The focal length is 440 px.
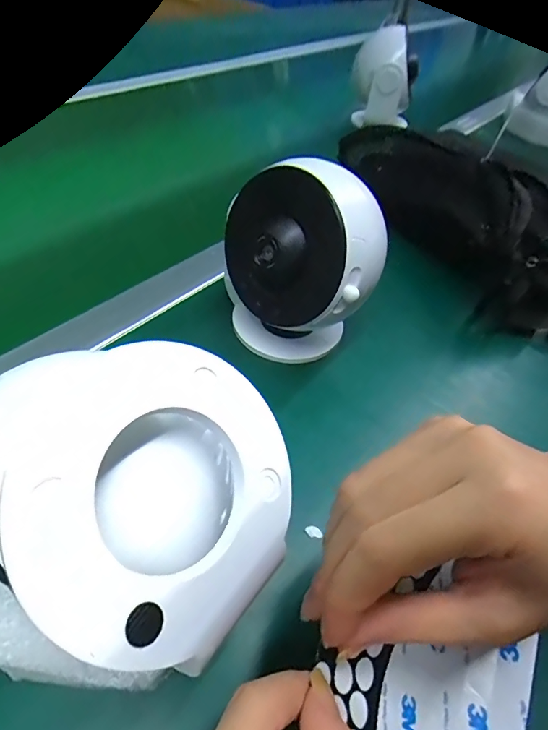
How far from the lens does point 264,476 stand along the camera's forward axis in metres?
0.14

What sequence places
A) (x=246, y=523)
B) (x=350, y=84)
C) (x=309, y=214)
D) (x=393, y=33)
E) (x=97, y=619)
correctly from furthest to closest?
1. (x=350, y=84)
2. (x=393, y=33)
3. (x=309, y=214)
4. (x=246, y=523)
5. (x=97, y=619)

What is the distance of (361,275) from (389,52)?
492 millimetres

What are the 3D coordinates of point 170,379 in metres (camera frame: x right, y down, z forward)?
(-0.032, 0.005, 0.136)

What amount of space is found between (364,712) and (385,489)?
0.08 m

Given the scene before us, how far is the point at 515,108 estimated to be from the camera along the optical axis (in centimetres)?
68.3

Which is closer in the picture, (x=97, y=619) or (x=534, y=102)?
(x=97, y=619)

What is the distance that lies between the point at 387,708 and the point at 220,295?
0.26 meters

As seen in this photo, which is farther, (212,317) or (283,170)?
(212,317)

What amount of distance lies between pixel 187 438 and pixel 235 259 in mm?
180

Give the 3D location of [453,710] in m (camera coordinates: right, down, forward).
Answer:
(0.067, 0.128, 0.163)

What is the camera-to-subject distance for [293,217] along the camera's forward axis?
26.2cm

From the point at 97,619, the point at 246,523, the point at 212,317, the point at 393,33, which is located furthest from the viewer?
the point at 393,33

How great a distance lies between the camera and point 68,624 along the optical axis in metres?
0.10

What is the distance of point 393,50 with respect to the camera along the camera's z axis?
0.58 meters

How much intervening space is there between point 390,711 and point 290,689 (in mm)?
53

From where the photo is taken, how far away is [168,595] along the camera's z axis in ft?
0.39

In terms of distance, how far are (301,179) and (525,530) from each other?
210mm

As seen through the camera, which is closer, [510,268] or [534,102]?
[510,268]

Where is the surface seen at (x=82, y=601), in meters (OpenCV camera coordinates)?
(-0.045, 0.056, 0.103)

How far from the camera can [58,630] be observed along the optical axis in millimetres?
98

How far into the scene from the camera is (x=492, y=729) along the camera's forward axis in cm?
15.9

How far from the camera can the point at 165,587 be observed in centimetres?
11.8
